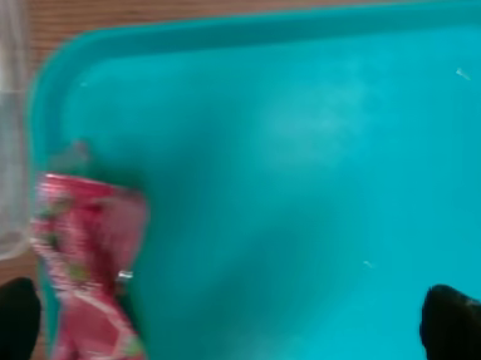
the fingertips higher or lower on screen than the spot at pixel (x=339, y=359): Higher.
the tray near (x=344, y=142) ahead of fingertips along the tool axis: 5.9 inches.
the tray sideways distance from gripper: 2.6 inches right.
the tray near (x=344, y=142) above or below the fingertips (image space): Above.
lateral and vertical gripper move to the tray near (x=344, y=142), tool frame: 2.6 inches right and 1.0 inches down.
